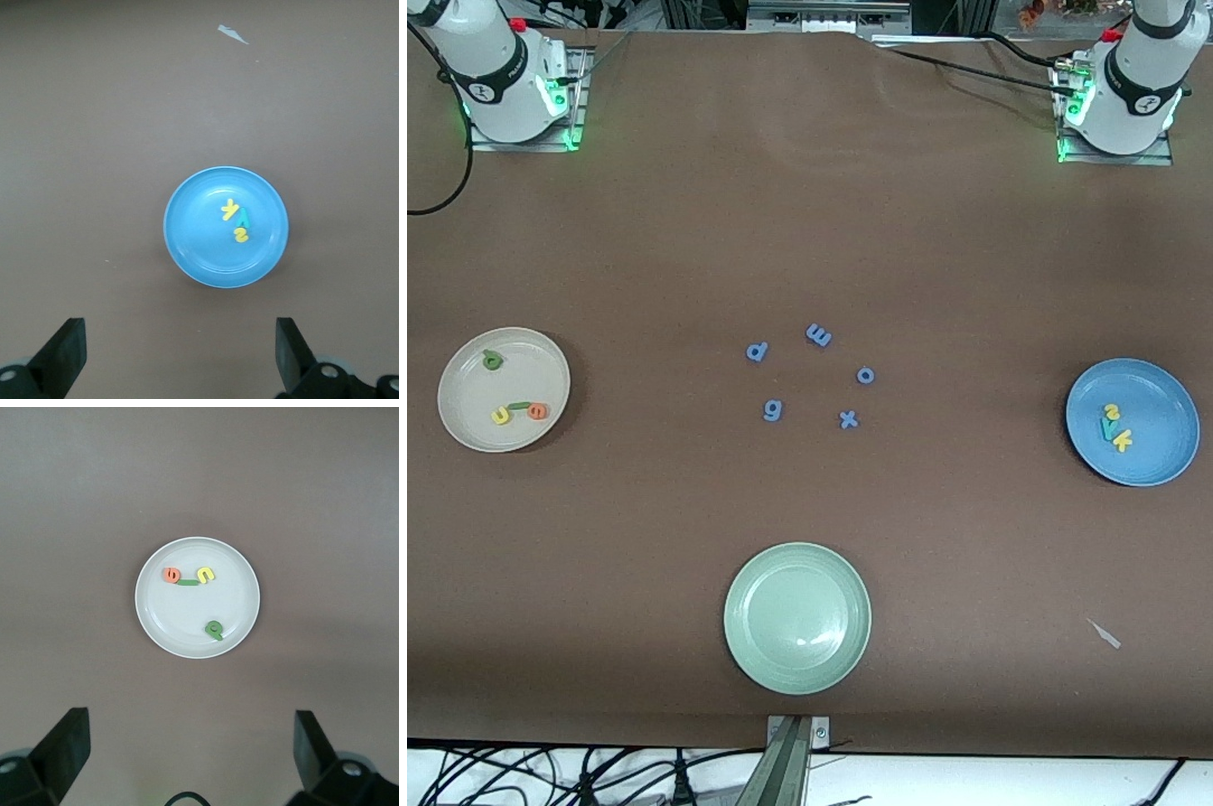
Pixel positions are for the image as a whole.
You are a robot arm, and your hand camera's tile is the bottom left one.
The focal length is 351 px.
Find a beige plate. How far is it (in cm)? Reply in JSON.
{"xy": [163, 634], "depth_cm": 58.6}
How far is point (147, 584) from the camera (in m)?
0.56
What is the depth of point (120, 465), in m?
0.54
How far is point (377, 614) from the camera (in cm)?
59.6
